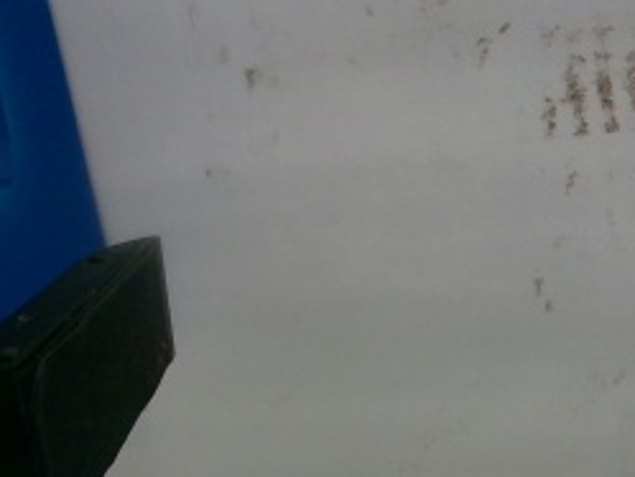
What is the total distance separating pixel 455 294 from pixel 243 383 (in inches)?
4.10

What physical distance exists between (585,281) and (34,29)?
0.238 meters

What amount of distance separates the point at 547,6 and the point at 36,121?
0.632 ft

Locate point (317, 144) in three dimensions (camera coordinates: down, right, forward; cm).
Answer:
(-3.8, 0.0, 22.3)

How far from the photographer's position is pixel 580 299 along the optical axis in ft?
0.737

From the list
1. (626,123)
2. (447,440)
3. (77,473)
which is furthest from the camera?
(447,440)

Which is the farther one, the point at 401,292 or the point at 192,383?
the point at 192,383

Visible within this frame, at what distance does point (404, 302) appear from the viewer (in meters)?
0.236

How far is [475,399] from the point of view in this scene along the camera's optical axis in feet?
0.797

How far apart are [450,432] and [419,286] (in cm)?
7.1

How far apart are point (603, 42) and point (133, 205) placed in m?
0.199

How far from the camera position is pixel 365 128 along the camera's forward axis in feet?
0.719

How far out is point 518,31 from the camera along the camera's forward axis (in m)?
0.202

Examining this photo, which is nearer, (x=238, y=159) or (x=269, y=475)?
(x=238, y=159)

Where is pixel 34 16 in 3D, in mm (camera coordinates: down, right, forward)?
(-84, -106, 213)

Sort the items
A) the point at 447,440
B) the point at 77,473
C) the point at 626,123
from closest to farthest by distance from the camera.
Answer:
the point at 77,473 < the point at 626,123 < the point at 447,440

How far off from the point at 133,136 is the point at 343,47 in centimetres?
9.4

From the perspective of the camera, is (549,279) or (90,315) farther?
(549,279)

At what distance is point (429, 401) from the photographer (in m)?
0.246

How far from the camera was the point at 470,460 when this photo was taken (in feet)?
0.825

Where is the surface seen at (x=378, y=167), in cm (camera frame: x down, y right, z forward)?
(-2.9, 2.5, 22.2)

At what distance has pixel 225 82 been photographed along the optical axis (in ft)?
0.729

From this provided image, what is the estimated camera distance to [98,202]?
9.55 inches
